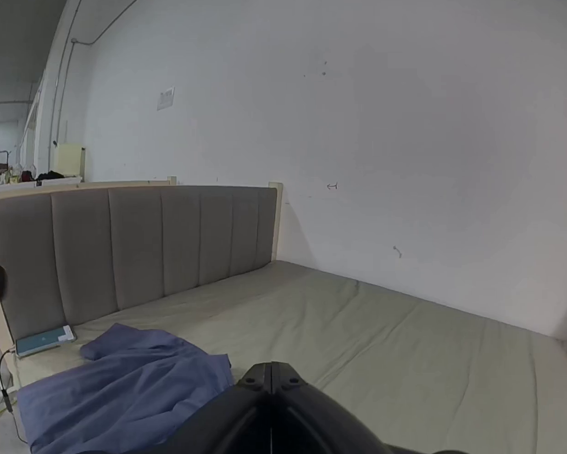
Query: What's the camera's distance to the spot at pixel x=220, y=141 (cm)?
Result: 147.0 cm
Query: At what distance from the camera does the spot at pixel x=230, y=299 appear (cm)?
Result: 79.2 cm
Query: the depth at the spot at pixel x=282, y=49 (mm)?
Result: 1191 mm
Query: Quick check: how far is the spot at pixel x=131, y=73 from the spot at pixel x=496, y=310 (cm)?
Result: 326.7 cm
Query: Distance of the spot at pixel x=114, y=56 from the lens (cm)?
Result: 234.6 cm
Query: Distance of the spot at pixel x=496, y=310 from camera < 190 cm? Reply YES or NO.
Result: YES
